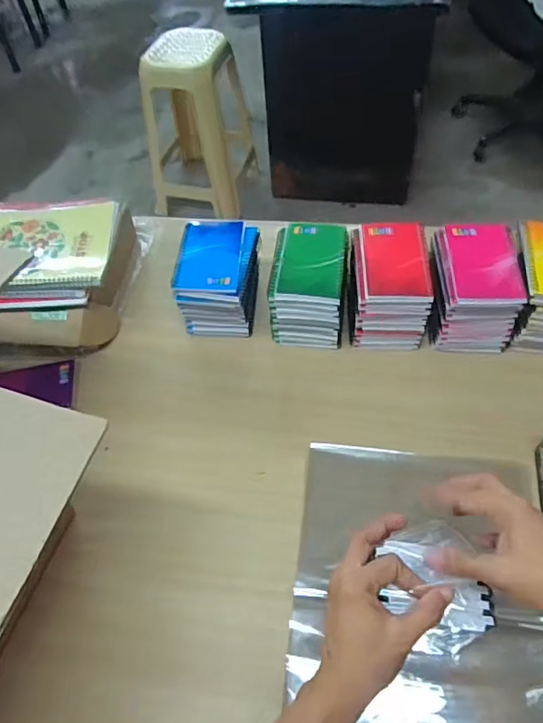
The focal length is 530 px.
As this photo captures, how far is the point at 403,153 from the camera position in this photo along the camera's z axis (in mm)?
2338

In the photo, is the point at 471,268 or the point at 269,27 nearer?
the point at 471,268

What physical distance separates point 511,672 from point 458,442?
0.815 ft

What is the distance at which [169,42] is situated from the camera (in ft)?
7.416

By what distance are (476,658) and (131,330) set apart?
24.00 inches

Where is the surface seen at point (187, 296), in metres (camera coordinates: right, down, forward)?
(-0.111, -0.087, 0.702)

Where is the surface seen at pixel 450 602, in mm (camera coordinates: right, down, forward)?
(138, 187, 408)

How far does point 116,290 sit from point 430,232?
0.502 metres

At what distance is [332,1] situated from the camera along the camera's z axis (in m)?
1.891

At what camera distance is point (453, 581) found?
416 mm

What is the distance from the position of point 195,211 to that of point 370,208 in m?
0.877

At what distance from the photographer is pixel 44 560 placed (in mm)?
593

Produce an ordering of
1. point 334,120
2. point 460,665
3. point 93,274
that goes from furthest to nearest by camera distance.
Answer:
point 334,120
point 93,274
point 460,665

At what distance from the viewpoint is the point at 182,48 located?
221.0 centimetres

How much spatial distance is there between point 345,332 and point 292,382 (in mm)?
107

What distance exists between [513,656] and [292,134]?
2.284 meters

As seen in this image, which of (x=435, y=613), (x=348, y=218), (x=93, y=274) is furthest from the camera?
(x=348, y=218)

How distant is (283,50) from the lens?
2098 mm

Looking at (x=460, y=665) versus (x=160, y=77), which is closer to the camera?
(x=460, y=665)

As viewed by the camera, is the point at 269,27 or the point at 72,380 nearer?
the point at 72,380

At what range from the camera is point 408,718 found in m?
0.497

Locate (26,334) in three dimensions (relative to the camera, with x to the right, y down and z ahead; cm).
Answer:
(-34.9, -3.8, 74.8)

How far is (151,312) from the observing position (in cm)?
82.4
